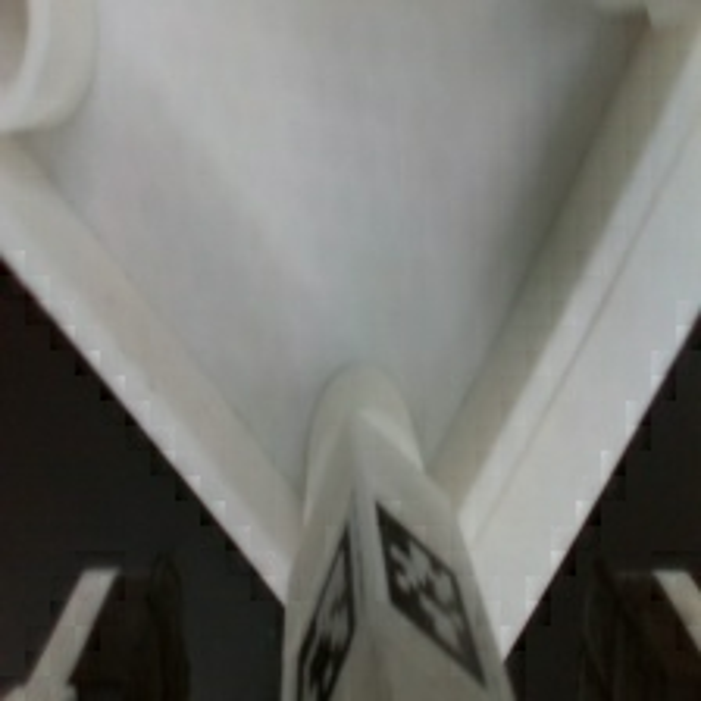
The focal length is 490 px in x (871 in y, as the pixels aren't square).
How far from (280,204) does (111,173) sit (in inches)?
1.89

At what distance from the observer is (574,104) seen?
0.474 ft

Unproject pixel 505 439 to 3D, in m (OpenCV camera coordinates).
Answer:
(0.040, 0.014, 0.132)

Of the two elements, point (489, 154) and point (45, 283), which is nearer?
point (45, 283)

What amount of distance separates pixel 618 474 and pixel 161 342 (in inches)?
5.74

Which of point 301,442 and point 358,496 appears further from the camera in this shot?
point 301,442

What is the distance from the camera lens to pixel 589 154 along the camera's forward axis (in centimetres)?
14.5

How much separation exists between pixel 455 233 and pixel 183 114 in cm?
8.1

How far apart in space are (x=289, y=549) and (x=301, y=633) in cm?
5.0

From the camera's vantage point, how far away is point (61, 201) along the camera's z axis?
0.14 m

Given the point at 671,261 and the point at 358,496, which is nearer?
the point at 358,496

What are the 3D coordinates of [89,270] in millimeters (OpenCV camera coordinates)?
(-71, -11, 133)

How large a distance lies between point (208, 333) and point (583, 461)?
0.11m

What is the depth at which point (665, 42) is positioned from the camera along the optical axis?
5.11 inches

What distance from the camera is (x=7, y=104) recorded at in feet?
0.37

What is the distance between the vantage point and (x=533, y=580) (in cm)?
13.7

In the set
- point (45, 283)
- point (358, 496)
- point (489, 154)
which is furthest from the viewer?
point (489, 154)

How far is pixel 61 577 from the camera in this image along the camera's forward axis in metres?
0.16

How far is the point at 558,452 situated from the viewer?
0.432 ft

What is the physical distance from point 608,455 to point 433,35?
0.08 m

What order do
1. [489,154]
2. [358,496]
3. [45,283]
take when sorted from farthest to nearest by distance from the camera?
[489,154]
[45,283]
[358,496]

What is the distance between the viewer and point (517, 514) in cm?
13.4

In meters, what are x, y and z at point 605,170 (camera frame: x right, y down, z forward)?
(0.067, -0.026, 0.134)
